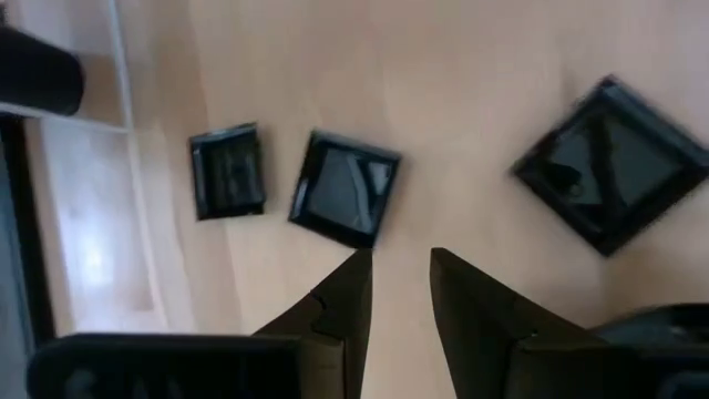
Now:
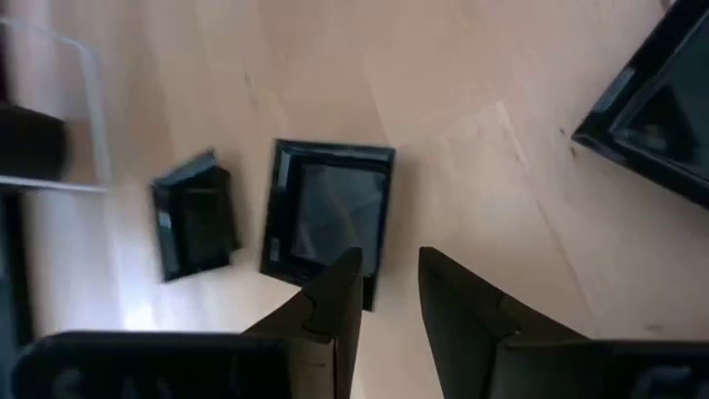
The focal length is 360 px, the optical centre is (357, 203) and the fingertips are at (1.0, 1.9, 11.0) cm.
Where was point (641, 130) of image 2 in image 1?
[550, 176]
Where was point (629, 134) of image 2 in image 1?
[543, 177]
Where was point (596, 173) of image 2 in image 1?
[520, 195]
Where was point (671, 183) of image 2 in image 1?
[561, 211]
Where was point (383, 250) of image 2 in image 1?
[383, 217]
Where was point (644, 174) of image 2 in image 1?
[547, 203]
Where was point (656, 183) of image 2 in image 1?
[553, 210]
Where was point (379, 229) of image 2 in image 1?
[384, 205]
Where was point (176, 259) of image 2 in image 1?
[210, 202]
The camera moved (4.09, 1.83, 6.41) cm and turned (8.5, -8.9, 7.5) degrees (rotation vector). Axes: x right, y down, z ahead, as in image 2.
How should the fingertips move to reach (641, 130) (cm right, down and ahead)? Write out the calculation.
In image 1: (550, 176)
Lens distortion: small
Corrected for the turn = (550, 176) rotated by (-8.5, 8.9, -7.5) degrees = (625, 198)
Shift in y = 198 - 130 = 68 px
Pixels from centre = 198 - 203 = -5 px
Depth = (focal length · move down - pixels from centre · move ahead) / shift = (360 · 1.83 - (-5) · 6.41) / 68 = (658.8 - (-32.05)) / 68 = 690.85 / 68 = 10.2 cm
Right of the camera ≈ 8.2 cm
Down from the camera ≈ -2.1 cm
From the fingertips = (right, down, depth) - fingertips = (8.2, -2.1, 10.2) - (1.0, 1.9, 11.0) = (7.2, -4.0, -0.8) cm
Between the fingers? no
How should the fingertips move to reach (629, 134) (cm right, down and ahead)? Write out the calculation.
In image 1: (543, 177)
Lens distortion: small
Corrected for the turn = (543, 177) rotated by (-8.5, 8.9, -7.5) degrees = (617, 200)
Shift in y = 200 - 134 = 66 px
Pixels from centre = 200 - 203 = -3 px
Depth = (focal length · move down - pixels from centre · move ahead) / shift = (360 · 1.83 - (-3) · 6.41) / 66 = (658.8 - (-19.23)) / 66 = 678.03 / 66 = 10.3 cm
Right of the camera = (x - centre x) · depth / focal length = (629 - 357) · 10.3 / 360 = 7.8 cm
Down from the camera = (y - centre y) · depth / focal length = (134 - 203) · 10.3 / 360 = -2.0 cm
From the fingertips = (right, down, depth) - fingertips = (7.8, -2.0, 10.3) - (1.0, 1.9, 11.0) = (6.8, -3.9, -0.7) cm
Between the fingers? no
